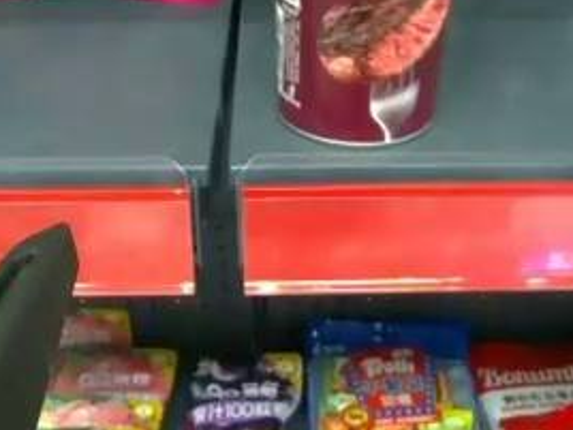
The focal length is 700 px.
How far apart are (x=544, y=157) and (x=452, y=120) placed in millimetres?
40

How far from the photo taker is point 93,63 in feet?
1.08

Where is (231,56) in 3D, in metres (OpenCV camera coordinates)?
(-0.026, -0.076, 0.348)

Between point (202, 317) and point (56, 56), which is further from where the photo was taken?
point (202, 317)

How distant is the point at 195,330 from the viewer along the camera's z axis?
0.71 m

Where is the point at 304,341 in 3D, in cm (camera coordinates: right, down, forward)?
(1.9, 12.6, 68.3)

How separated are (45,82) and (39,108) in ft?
0.09

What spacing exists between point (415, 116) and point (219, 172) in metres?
0.08

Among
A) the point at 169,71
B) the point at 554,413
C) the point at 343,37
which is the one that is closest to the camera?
the point at 343,37

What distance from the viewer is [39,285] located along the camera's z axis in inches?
4.43

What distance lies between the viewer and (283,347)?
28.01 inches

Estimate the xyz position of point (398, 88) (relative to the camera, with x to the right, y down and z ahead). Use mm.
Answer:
(41, -45, 256)

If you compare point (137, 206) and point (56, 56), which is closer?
point (137, 206)

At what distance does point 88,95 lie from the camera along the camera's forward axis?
0.992 ft

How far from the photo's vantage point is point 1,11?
0.39m

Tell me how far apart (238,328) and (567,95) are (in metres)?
0.48

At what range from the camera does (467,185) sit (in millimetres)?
250

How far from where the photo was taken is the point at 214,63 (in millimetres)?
328

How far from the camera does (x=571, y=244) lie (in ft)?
0.83

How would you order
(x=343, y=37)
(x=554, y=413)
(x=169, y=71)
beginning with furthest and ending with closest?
(x=554, y=413) → (x=169, y=71) → (x=343, y=37)

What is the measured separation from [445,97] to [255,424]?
0.42 m

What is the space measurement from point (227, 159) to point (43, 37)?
0.479 feet

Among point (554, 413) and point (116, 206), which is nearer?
point (116, 206)
